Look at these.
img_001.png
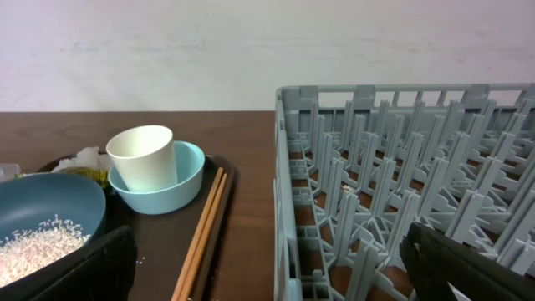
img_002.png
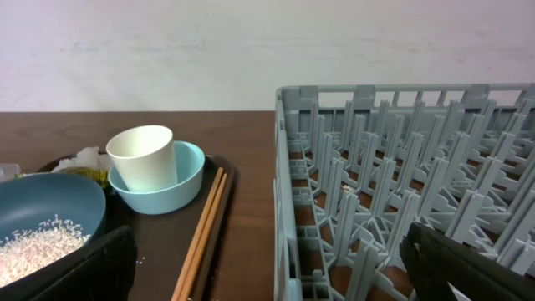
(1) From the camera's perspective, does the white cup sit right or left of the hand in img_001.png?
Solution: left
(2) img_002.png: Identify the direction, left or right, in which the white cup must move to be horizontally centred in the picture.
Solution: right
